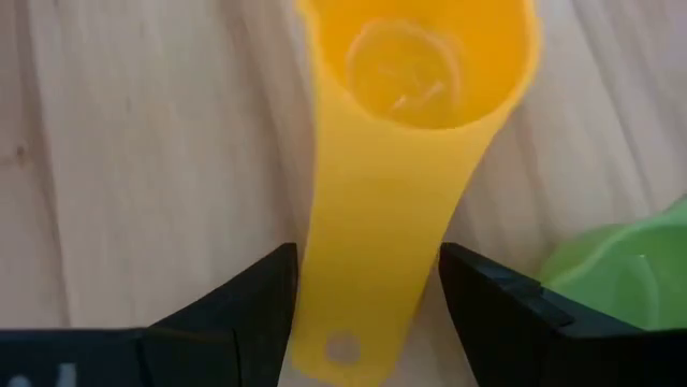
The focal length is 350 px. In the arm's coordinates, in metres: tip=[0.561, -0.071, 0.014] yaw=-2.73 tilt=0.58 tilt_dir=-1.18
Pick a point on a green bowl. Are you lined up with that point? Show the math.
Green bowl: pixel (616, 269)
Spot straight below the gripper: (377, 254)
Gap right in the picture ≈ 0.069 m
Gap up in the picture ≈ -0.004 m
Picture right, in the arm's axes = (cos(yaw), sin(yaw)) = (cos(-2.73), sin(-2.73)) = (-0.916, -0.400)
Picture up, in the arm's axes = (-sin(yaw), cos(yaw)) = (0.400, -0.916)
Move = gap right × picture right + gap up × picture up = 0.069 × (-0.916, -0.400) + (-0.004) × (0.400, -0.916) = (-0.065, -0.024) m
Goal = tip + move = (0.561, -0.071) + (-0.065, -0.024) = (0.496, -0.095) m
Length of the move = √((-0.065)² + (-0.024)²) = 0.069 m
Lined up (within 0.02 m)? 0.069 ≥ 0.02, so no
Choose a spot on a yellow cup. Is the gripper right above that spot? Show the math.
Yellow cup: pixel (425, 63)
Spot straight below the gripper: (377, 254)
Gap right in the picture ≈ 0.014 m
Gap up in the picture ≈ 0.058 m
Picture right, in the arm's axes = (cos(yaw), sin(yaw)) = (cos(-2.73), sin(-2.73)) = (-0.916, -0.400)
Picture up, in the arm's axes = (-sin(yaw), cos(yaw)) = (0.400, -0.916)
Move = gap right × picture right + gap up × picture up = 0.014 × (-0.916, -0.400) + 0.058 × (0.400, -0.916) = (0.010, -0.059) m
Goal = tip + move = (0.561, -0.071) + (0.010, -0.059) = (0.571, -0.130) m
Length of the move = √(0.010² + (-0.059)²) = 0.060 m
Lined up (within 0.02 m)? 0.060 ≥ 0.02, so no
